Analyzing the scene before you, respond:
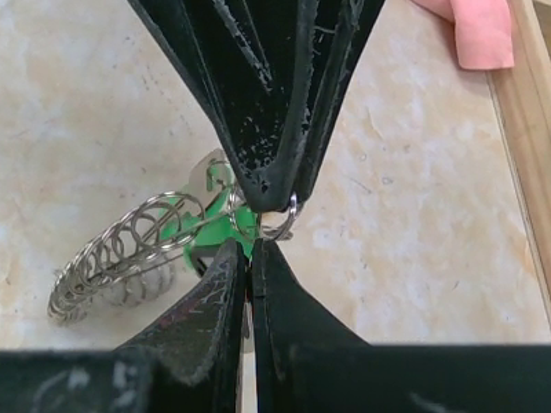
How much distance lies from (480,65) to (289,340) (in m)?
0.428

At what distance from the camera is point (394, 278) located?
36.6 centimetres

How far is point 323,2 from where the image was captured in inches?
4.32

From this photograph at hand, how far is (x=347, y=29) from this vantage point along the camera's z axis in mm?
122

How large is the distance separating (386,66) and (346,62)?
0.308m

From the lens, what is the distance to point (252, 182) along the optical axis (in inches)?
5.73

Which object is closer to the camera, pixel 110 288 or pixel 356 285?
pixel 110 288

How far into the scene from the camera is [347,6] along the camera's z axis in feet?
0.384

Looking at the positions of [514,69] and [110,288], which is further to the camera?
[514,69]

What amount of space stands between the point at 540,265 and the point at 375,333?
0.187 m

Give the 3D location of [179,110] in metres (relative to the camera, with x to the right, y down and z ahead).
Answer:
(-0.056, -0.056, 0.313)

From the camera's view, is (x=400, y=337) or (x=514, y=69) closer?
(x=400, y=337)

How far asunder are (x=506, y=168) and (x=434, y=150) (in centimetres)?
8.7

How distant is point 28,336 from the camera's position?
0.797 feet

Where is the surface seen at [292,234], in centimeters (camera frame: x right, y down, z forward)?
(1.0, 1.7, 33.0)

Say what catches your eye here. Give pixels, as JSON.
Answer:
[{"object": "thin wire keyring", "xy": [278, 219]}]

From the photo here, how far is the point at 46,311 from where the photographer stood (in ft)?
0.818

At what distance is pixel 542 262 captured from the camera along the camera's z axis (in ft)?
1.458
